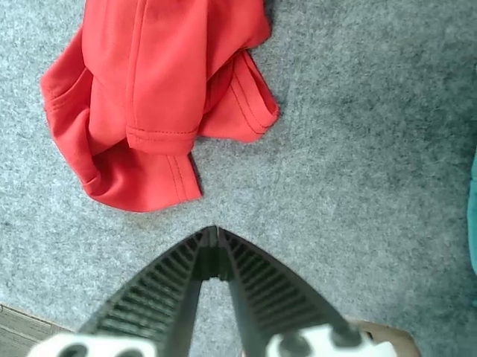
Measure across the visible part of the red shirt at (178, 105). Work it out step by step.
True size: about 15.7 cm
Edges: (43, 105), (278, 105)
Size in pixels = 278 - 43 = 235 px
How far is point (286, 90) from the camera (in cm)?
24.5
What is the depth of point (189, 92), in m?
0.209
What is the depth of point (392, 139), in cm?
23.5
